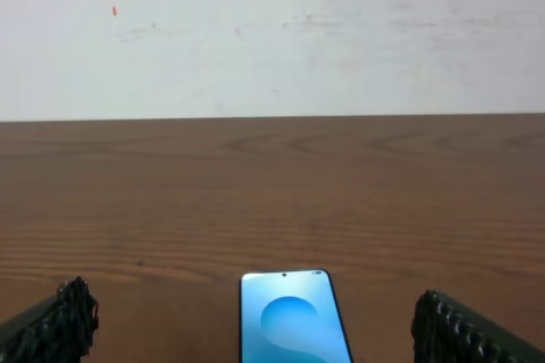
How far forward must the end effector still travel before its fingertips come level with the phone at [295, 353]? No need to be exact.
105 millimetres
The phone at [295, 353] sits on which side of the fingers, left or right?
Right
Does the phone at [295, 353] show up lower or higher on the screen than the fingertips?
Lower
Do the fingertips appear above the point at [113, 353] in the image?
Yes
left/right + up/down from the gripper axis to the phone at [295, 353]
Right by 29 millimetres, down by 146 millimetres
